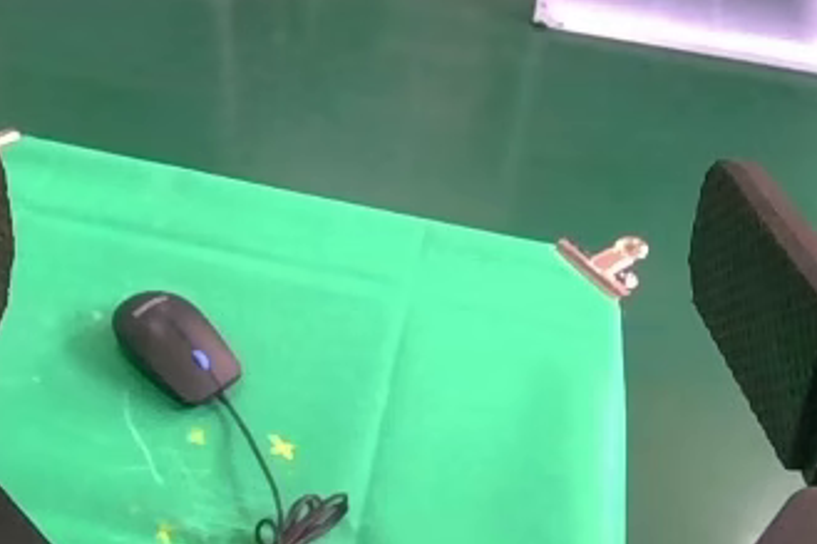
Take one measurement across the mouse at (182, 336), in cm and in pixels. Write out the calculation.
Physical size: about 9.3 cm
Edges: (146, 373), (204, 315)
Apparent size = sqrt((204 - 146)^2 + (373 - 315)^2) = 82 px
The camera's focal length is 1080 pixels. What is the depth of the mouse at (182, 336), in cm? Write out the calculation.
Depth = focal length * physical size / apparent size = 1080 * 9.3 / 82 = 122.5 cm
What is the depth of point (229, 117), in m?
2.185
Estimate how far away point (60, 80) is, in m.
2.277
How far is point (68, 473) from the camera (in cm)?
114.8
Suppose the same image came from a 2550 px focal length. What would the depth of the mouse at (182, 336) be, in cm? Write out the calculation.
Depth = focal length * physical size / apparent size = 2550 * 9.3 / 82 = 289.2 cm
